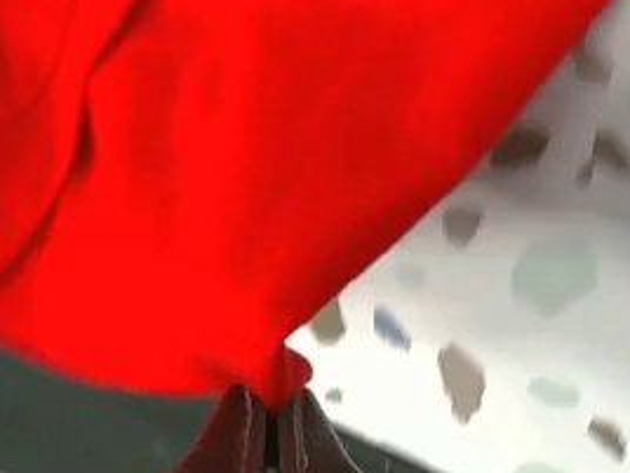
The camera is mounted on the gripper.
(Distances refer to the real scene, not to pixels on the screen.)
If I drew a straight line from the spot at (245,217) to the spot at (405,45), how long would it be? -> 48 millimeters.
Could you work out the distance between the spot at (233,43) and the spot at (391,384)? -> 93 millimeters.
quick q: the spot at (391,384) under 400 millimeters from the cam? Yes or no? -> Yes.
